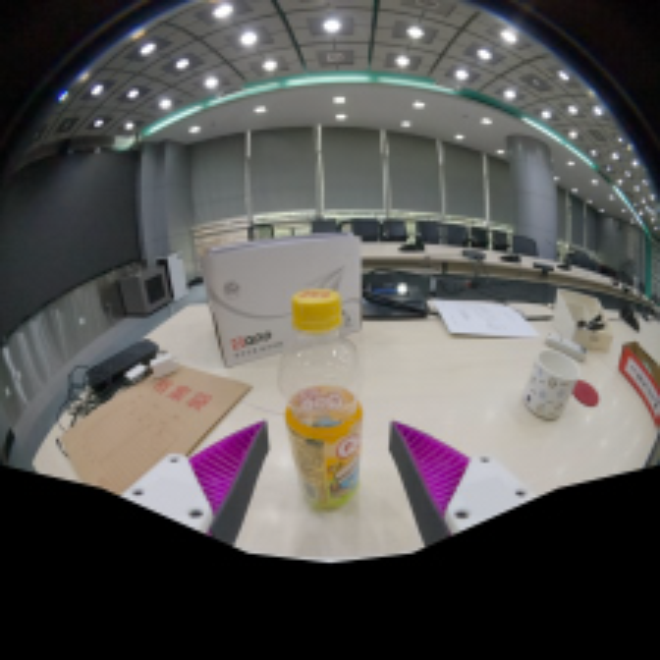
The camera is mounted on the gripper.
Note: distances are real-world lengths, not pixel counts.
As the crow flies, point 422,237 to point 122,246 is 5.42m.
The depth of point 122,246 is 2.73m.
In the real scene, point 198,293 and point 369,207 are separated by 3.68m, point to point.
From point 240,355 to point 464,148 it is 6.71m.
